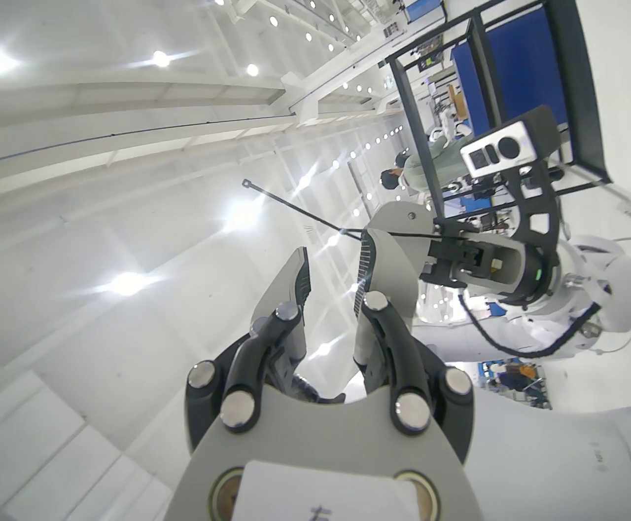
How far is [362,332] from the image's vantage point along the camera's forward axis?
0.291 feet

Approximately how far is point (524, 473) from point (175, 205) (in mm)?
4484

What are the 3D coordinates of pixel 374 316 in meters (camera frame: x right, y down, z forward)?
(0.018, 0.023, 0.082)

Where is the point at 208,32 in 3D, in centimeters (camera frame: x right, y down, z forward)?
(-189.3, -349.6, 353.8)

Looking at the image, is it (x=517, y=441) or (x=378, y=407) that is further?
(x=517, y=441)

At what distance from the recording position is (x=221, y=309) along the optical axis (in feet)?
13.371

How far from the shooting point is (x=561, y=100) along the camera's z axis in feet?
3.596

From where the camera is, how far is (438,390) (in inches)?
2.63

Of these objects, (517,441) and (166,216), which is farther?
(166,216)

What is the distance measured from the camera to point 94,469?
3.116m

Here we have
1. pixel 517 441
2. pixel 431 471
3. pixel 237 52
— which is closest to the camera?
pixel 431 471

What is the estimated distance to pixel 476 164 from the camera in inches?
8.32

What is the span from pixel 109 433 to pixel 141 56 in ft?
18.158

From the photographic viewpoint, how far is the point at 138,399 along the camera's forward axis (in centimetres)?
343.5

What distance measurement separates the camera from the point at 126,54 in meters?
2.778

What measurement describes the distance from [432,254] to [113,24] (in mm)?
4801

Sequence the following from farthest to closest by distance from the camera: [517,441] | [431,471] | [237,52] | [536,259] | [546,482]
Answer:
1. [237,52]
2. [517,441]
3. [546,482]
4. [536,259]
5. [431,471]

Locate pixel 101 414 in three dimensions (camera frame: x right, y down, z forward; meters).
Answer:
(-3.447, 2.537, 3.199)

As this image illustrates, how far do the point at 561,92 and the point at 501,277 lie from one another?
5.175 feet

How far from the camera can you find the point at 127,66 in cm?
279.2

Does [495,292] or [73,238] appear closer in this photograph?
[495,292]

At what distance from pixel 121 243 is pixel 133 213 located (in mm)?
480

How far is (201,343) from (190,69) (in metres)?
4.324
